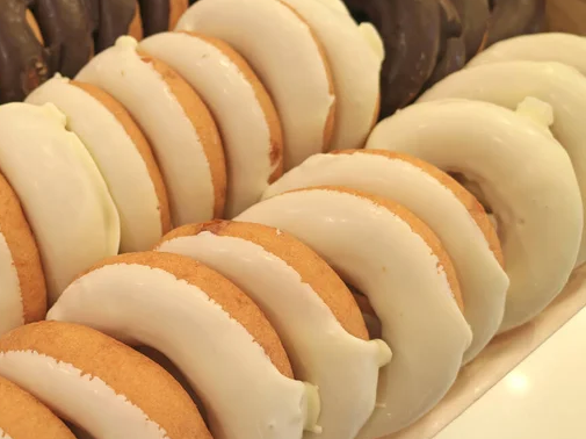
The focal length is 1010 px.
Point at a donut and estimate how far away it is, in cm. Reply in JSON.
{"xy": [389, 289], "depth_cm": 41.0}
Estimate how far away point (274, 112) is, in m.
0.48
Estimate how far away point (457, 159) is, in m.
0.46
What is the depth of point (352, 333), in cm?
39.8
